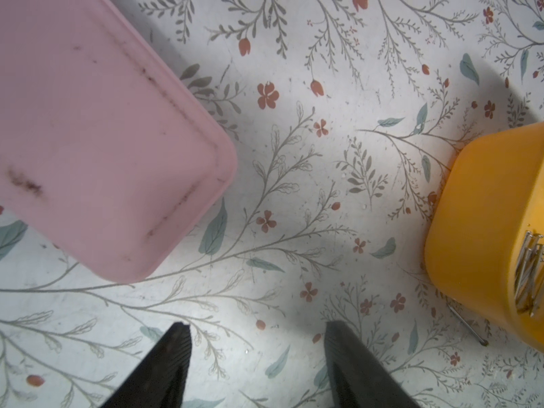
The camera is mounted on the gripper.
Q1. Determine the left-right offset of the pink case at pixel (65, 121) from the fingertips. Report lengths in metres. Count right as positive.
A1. -0.078

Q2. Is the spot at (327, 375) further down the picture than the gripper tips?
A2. yes

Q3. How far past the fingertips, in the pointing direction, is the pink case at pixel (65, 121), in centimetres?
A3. 3.7

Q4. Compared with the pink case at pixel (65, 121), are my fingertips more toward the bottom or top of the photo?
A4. bottom

